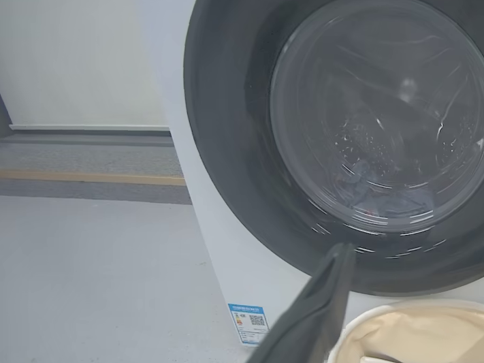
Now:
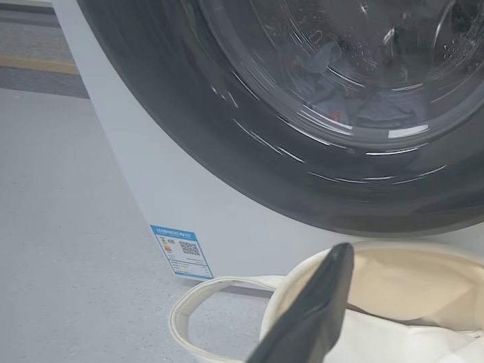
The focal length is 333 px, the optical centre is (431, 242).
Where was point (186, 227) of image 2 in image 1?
[255, 303]
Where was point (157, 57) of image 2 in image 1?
[251, 186]
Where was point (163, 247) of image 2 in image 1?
[235, 321]
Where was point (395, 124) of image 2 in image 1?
[414, 213]
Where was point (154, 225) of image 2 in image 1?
[231, 304]
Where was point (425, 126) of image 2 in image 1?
[434, 212]
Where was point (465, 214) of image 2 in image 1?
[471, 274]
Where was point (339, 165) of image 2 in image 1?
[375, 246]
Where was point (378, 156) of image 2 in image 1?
[403, 236]
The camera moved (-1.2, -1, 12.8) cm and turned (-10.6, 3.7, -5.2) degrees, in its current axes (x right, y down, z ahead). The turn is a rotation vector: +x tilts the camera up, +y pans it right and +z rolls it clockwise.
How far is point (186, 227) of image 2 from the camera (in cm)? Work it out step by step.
In image 1: (255, 303)
Lens distortion: too large to triangulate
Depth ≈ 50.3 cm
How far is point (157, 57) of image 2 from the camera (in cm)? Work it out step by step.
In image 1: (251, 186)
Lens distortion: too large to triangulate
Depth ≈ 31.3 cm
